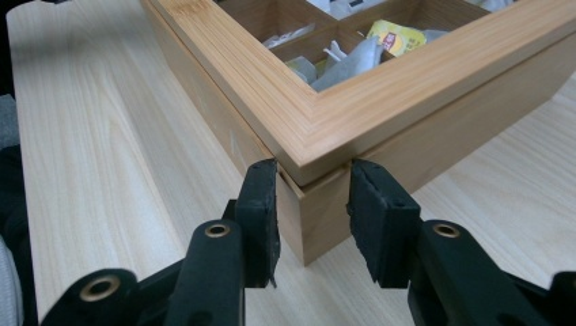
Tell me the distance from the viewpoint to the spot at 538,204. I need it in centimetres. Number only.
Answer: 17.3
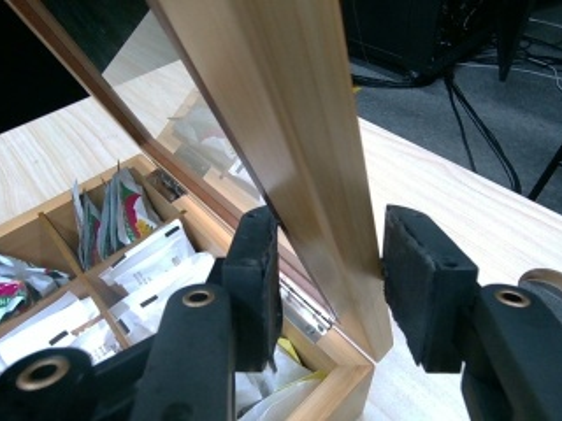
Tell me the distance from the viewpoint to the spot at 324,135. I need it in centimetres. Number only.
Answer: 6.4
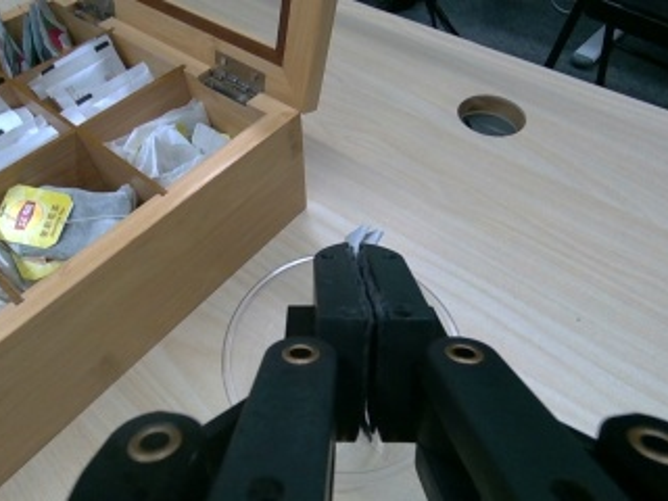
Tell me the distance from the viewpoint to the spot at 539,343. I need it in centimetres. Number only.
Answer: 23.4
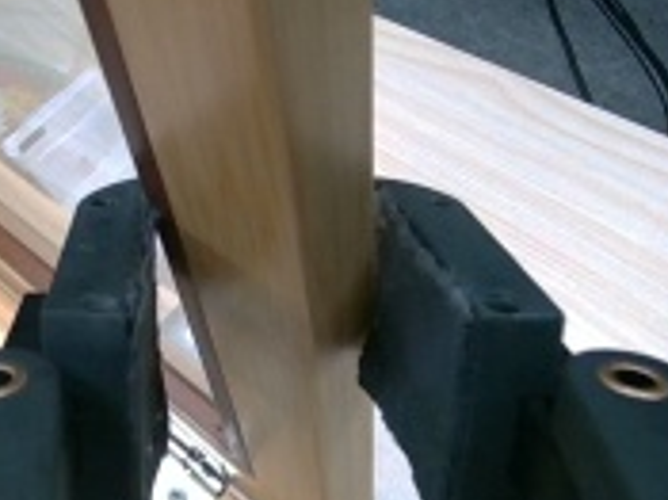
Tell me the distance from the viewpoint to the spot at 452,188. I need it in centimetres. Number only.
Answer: 33.6
